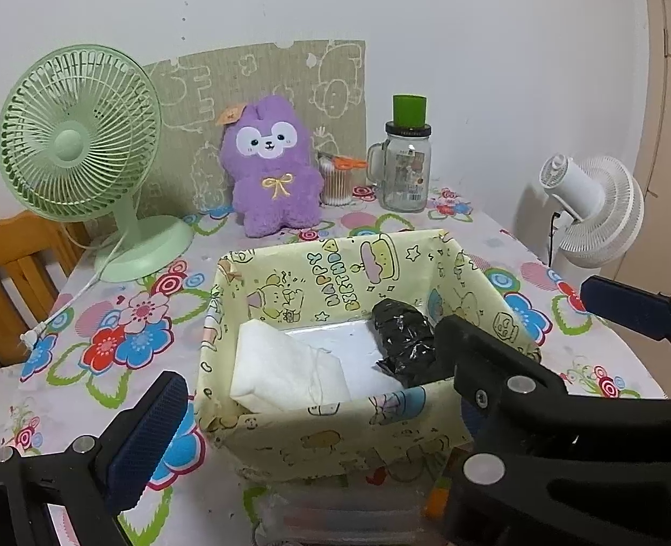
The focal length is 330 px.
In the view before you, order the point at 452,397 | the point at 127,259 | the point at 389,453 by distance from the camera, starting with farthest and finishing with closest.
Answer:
the point at 127,259 → the point at 389,453 → the point at 452,397

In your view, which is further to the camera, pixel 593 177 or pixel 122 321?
pixel 593 177

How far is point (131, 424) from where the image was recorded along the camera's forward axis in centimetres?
7.1

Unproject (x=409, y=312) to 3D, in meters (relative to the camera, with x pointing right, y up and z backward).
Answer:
(0.062, -0.033, -0.271)

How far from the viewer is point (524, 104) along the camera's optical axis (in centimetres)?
60.2

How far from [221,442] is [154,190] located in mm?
514

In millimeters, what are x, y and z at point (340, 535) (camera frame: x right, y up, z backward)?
(5, -158, -153)

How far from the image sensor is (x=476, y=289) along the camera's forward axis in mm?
225

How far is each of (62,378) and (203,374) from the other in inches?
9.76

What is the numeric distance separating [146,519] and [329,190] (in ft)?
1.646

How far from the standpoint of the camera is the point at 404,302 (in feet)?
0.990

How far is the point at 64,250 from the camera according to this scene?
0.456m

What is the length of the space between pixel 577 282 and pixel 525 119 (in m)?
0.824

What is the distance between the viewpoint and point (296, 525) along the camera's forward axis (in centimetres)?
15.9

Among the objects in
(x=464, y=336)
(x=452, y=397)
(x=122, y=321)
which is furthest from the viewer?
(x=122, y=321)

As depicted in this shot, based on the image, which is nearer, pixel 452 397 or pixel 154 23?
pixel 452 397

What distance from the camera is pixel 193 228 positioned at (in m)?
0.507

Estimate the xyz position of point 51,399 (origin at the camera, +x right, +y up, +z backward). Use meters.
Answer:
(-0.292, -0.130, -0.227)

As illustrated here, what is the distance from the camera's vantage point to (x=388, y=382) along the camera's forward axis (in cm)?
25.6

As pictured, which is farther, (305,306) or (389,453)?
(305,306)

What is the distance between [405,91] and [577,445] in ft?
2.030

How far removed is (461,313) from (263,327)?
15.1 centimetres

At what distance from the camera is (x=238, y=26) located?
1.309 feet
